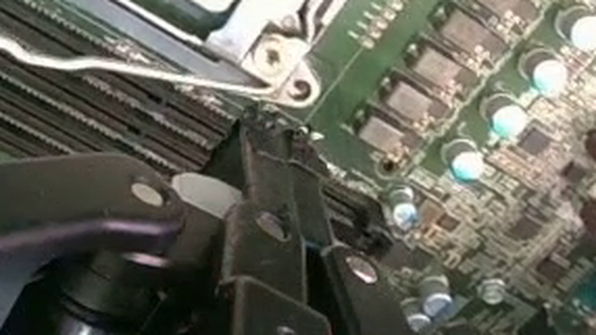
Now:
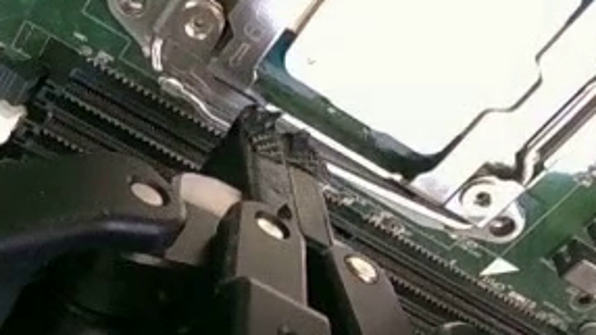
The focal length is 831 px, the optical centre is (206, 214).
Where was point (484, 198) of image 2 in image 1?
[273, 56]
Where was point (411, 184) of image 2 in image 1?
[206, 44]
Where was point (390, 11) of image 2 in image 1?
out of view
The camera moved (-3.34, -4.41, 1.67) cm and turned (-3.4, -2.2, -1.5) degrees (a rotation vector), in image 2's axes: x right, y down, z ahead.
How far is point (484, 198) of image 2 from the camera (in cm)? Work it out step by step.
Match in image 1: (273, 56)
Lens distortion: small
Corrected for the turn = (273, 56) rotated by (3.4, 2.2, 1.5) degrees = (311, 6)
Disparity in y = 6 − 198 = -192 px
Pixels from centre = 6 − 214 = -208 px
Depth = (focal length × move down − pixels from centre × move ahead) ÷ disparity = (831 × (-4.41) − (-208) × 1.67) ÷ (-192) = (-3664.71 − (-347.36)) ÷ (-192) = -3317.35 ÷ (-192) = 17.3 cm
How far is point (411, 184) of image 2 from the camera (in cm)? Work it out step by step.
Match in image 1: (206, 44)
Lens distortion: small
Corrected for the turn = (206, 44) rotated by (3.4, 2.2, 1.5) degrees = (243, -8)
Disparity in y = -8 − 184 = -192 px
Pixels from centre = -8 − 214 = -222 px
Depth = (focal length × move down − pixels from centre × move ahead) ÷ disparity = (831 × (-4.41) − (-222) × 1.67) ÷ (-192) = (-3664.71 − (-370.74)) ÷ (-192) = -3293.97 ÷ (-192) = 17.2 cm
